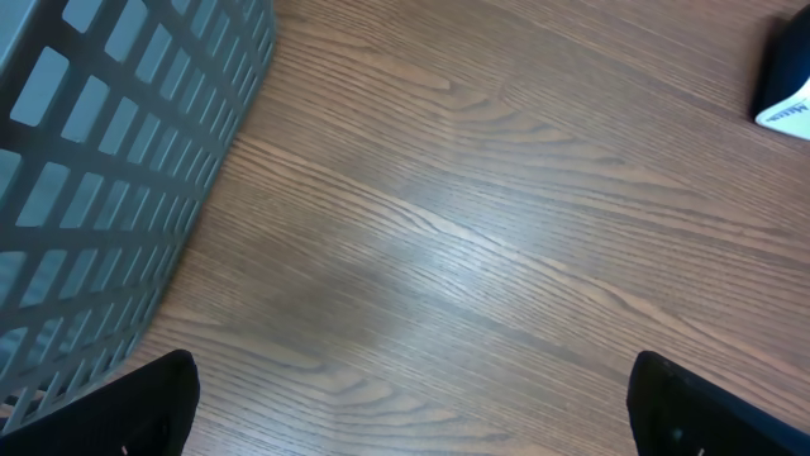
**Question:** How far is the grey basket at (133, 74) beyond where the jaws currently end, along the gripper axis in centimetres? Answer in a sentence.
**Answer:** The approach-axis offset between the TCP and the grey basket is 11.8 cm.

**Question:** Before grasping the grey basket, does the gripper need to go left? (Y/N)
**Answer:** Y

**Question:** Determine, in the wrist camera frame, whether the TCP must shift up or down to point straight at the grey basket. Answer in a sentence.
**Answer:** In the wrist camera frame, the gripper points at the grey basket by going up.

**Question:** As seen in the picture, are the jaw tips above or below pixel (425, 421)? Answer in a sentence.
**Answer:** In the picture, the jaw tips are above pixel (425, 421).

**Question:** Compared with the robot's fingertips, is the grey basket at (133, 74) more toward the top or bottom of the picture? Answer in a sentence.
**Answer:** The grey basket at (133, 74) is nearer the top of the picture than the robot's fingertips.

